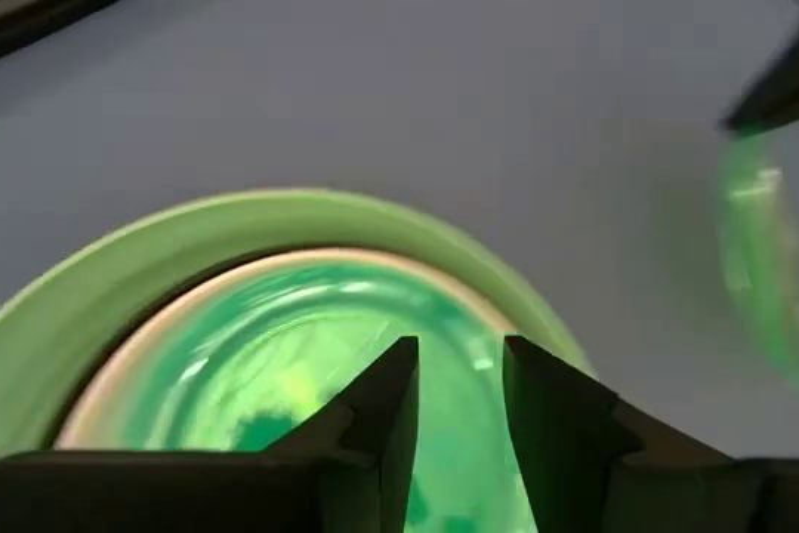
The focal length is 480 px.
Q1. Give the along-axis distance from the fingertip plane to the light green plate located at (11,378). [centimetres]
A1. 4.8 cm

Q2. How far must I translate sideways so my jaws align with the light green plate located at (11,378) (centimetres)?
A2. left 15.3 cm

